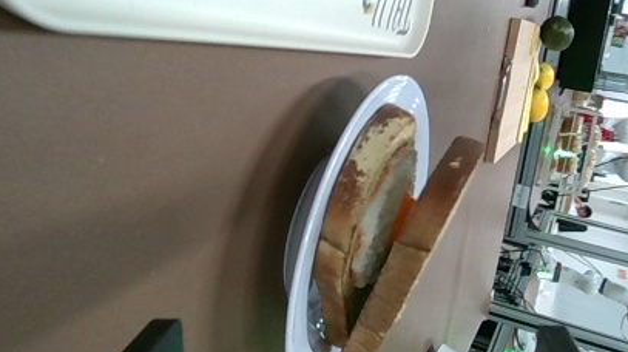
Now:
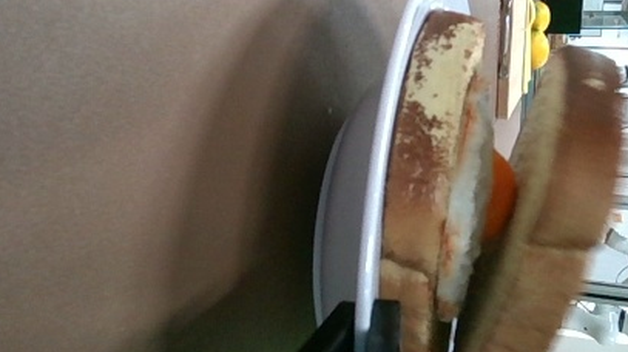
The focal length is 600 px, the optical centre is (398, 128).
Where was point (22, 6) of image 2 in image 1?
[203, 108]
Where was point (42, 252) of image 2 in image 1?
[192, 203]
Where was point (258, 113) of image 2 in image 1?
[286, 151]
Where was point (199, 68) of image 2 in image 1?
[261, 129]
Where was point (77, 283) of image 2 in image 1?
[200, 219]
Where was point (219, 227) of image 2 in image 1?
[257, 207]
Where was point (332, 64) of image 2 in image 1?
[334, 124]
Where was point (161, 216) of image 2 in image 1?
[233, 197]
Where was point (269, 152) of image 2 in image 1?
[288, 172]
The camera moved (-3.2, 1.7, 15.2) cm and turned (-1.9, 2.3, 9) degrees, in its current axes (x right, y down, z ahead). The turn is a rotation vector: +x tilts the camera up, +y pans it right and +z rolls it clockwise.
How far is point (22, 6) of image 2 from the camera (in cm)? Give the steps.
Match in image 1: (203, 108)
Lens distortion: small
Without the rotation = (203, 108) rotated by (1.9, -2.3, -9) degrees = (174, 121)
Shift in x = 174 − 22 = 152 px
Pixels from centre = 174 − 398 = -224 px
Depth = (focal length × move right − pixels from centre × move ahead) / shift = (600 × (-3.2) − (-224) × 15.2) / 152 = (-1920 − (-3404.8)) / 152 = 1484.8 / 152 = 9.8 cm
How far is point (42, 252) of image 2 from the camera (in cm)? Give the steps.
Match in image 1: (192, 203)
Lens distortion: small
Without the rotation = (192, 203) rotated by (1.9, -2.3, -9) degrees = (179, 217)
Shift in x = 179 − 42 = 137 px
Pixels from centre = 179 − 398 = -219 px
Depth = (focal length × move right − pixels from centre × move ahead) / shift = (600 × (-3.2) − (-219) × 15.2) / 137 = (-1920 − (-3328.8)) / 137 = 1408.8 / 137 = 10.3 cm
